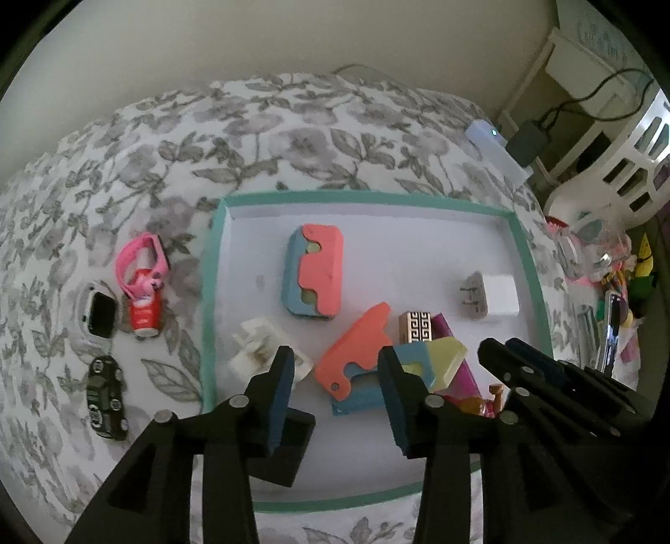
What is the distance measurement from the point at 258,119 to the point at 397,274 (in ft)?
0.825

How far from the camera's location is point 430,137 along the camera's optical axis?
0.287m

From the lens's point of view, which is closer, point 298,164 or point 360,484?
point 360,484

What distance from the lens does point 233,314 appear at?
185mm

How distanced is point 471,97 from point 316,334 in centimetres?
56.2

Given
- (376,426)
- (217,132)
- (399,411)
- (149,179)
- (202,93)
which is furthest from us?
(202,93)

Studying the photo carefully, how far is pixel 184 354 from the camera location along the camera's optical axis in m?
0.172

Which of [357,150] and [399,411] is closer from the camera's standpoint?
[399,411]

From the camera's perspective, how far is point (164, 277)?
18.9cm

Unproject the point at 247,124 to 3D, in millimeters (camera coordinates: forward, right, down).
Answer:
(255, -106, -199)

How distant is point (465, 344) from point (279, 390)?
17.4 centimetres

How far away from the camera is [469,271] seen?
222mm

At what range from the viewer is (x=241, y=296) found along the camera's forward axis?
190 millimetres

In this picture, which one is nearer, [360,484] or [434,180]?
[360,484]

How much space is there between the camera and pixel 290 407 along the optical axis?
169 millimetres

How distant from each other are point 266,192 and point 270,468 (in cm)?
19.9

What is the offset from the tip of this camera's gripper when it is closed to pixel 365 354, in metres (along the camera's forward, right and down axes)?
(0.031, 0.020, 0.008)

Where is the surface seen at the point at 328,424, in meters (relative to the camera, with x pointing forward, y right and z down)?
(0.168, -0.004, 0.099)

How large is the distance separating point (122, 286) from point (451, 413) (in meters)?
0.219

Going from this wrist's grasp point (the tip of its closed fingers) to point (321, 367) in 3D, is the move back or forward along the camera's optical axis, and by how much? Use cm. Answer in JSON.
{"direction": "forward", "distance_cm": 2.9}

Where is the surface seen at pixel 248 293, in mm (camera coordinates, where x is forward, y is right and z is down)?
(191, -66, 5)

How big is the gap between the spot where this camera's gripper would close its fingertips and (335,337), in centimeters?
5.8

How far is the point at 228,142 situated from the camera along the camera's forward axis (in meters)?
0.242

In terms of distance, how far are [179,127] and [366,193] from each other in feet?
0.892

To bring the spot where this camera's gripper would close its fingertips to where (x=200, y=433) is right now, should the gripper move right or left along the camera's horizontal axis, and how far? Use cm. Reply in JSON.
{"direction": "left", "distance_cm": 4.2}

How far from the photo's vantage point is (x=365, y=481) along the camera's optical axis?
6.10 inches

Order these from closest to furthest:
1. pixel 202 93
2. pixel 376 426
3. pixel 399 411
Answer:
1. pixel 399 411
2. pixel 376 426
3. pixel 202 93
